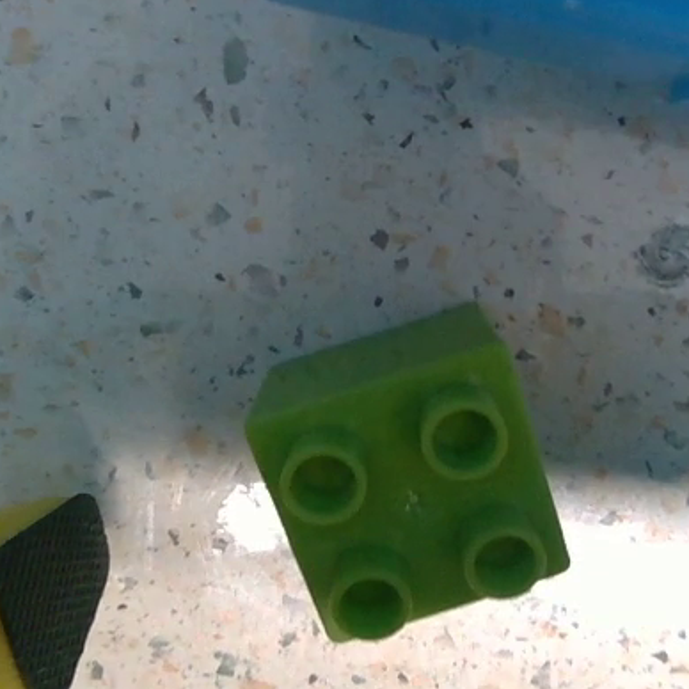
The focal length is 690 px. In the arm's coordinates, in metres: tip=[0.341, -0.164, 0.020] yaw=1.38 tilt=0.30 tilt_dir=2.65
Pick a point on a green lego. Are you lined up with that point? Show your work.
Green lego: at (393, 439)
Spot straight below the gripper: (419, 537)
Offset right in the picture ≈ -0.005 m
Offset up in the picture ≈ 0.019 m
Picture right, in the arm's axes = (cos(yaw), sin(yaw)) = (cos(1.38), sin(1.38)) = (0.190, 0.982)
Picture up, in the arm's axes = (-sin(yaw), cos(yaw)) = (-0.982, 0.190)
Move = offset right × picture right + offset up × picture up = -0.005 × (0.190, 0.982) + 0.019 × (-0.982, 0.190) = (-0.020, -0.001) m
Target = tip + move = (0.341, -0.164) + (-0.020, -0.001) = (0.321, -0.165) m
Length of the move = √((-0.020)² + (-0.001)²) = 0.02002 m
Lined up (within 0.02 m)? 0.02002 ≥ 0.02, so no
